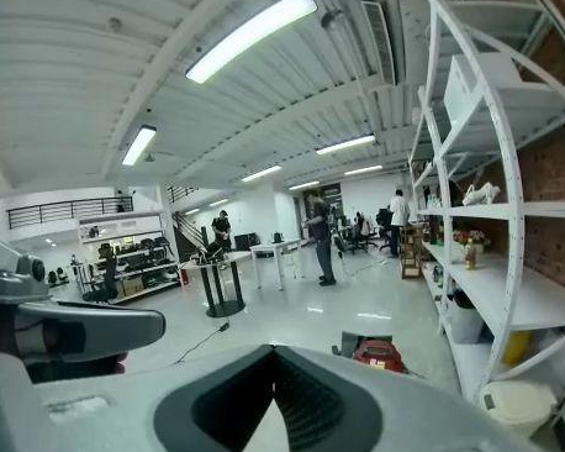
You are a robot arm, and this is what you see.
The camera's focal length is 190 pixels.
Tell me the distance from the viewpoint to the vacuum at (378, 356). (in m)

approx. 0.63 m

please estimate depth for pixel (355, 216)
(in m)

approx. 5.22 m

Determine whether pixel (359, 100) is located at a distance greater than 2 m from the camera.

yes

